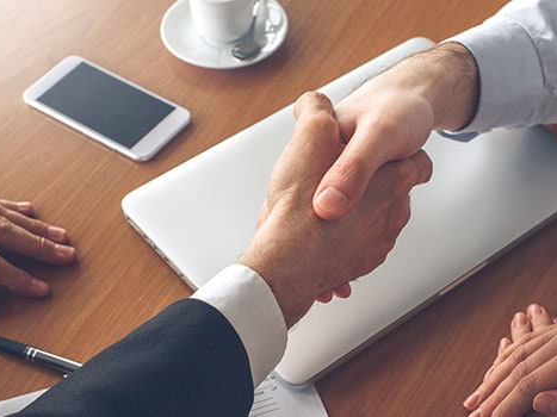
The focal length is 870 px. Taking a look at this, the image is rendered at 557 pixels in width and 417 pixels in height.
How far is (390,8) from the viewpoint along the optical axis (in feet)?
4.02

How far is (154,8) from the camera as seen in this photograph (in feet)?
4.05

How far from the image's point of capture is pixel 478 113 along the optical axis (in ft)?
3.24

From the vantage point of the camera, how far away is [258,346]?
81 cm

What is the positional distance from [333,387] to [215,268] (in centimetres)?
18

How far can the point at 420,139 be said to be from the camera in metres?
0.94

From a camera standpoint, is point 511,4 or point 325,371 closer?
point 325,371

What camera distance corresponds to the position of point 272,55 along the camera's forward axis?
1170mm

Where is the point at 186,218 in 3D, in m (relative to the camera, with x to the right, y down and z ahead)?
(-0.10, 0.01, 0.97)

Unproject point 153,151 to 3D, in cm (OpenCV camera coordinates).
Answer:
(-15, -7, 106)

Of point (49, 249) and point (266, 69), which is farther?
point (266, 69)

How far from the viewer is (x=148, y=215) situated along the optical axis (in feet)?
3.19

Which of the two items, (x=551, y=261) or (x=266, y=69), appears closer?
(x=551, y=261)

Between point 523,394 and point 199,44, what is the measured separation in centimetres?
64

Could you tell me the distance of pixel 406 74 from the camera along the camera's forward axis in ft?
3.24

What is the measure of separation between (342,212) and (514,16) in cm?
36

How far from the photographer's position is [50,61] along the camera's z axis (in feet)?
3.82

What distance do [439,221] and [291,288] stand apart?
0.20 metres

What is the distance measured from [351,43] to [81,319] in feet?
1.71

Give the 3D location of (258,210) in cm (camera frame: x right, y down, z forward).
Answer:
(-2, 0, 97)

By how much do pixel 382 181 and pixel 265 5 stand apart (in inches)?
14.8
